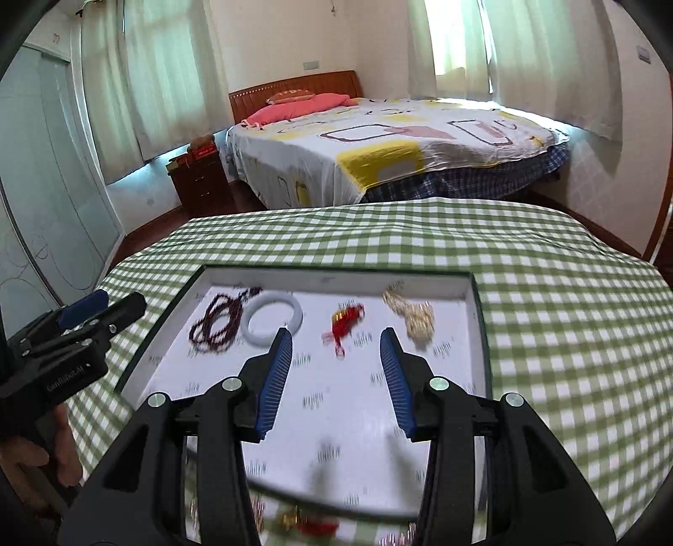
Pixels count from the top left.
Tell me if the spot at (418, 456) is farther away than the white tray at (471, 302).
No
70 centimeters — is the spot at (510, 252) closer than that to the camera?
Yes
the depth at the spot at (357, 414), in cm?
About 17.9 centimeters from the camera.
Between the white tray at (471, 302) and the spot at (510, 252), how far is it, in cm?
It's about 12.7 centimeters.
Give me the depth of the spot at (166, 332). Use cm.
It's about 25.6 centimeters away.
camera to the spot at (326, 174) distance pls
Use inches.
I'd estimate 21.1 inches.
